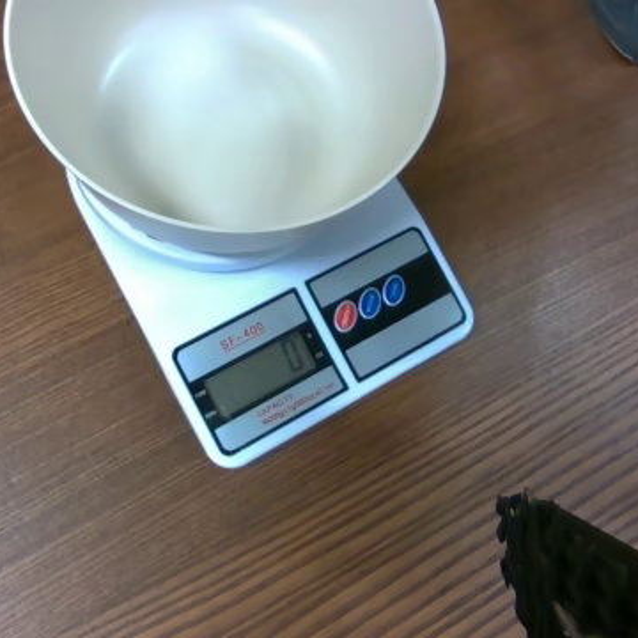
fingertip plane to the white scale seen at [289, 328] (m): 0.175
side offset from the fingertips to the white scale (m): right 0.020
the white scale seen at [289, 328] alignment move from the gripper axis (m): right 0.020 / down 0.052
